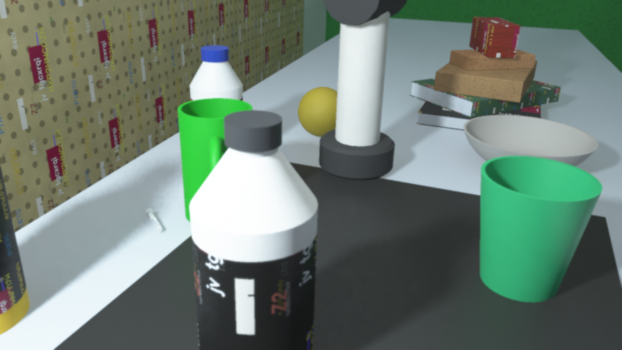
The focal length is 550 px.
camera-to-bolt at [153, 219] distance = 505 mm
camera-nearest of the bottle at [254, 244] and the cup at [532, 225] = the bottle
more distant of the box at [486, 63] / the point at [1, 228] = the box at [486, 63]
